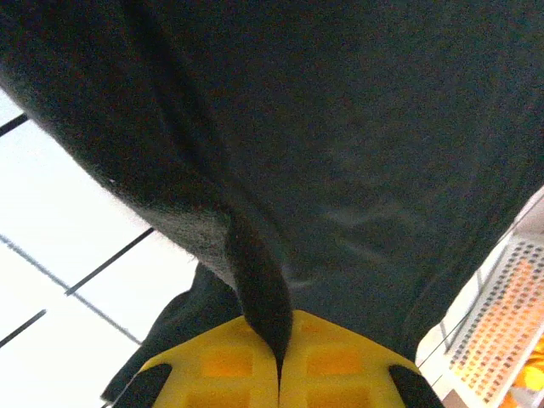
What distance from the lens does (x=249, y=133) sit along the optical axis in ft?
0.804

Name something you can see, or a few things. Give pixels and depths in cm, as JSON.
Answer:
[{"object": "cloth", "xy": [255, 170], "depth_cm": 25.8}]

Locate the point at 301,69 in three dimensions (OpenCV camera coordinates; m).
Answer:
(0.023, -0.103, 0.252)

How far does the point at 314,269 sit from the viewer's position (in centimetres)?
33.2

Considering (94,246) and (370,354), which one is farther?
(94,246)

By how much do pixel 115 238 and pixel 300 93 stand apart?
0.171 meters

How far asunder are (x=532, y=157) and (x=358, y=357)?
57.9 centimetres

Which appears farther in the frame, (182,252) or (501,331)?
(501,331)

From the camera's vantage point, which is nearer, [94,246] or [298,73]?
[94,246]

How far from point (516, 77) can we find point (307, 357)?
48.1cm

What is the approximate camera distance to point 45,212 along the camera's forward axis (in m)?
0.200

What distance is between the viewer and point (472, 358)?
21.36 inches

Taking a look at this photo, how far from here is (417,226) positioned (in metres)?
0.401

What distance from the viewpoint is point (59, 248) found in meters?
0.211

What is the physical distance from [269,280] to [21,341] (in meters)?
0.220

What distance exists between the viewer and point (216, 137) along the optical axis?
9.18 inches

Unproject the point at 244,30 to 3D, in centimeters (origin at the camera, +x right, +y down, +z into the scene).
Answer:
(-1.7, -11.6, 22.0)

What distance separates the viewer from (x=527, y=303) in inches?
19.75
